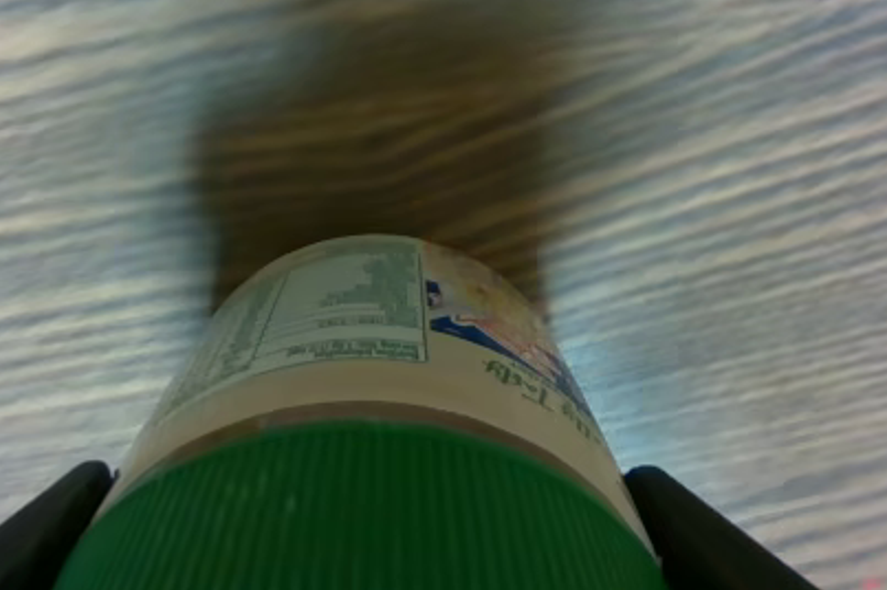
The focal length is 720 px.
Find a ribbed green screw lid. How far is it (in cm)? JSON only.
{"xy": [344, 529], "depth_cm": 5.9}
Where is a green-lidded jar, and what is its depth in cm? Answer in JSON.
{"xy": [368, 494], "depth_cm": 6.2}
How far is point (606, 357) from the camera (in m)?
0.132
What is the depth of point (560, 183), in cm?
12.0
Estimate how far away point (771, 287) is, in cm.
12.6
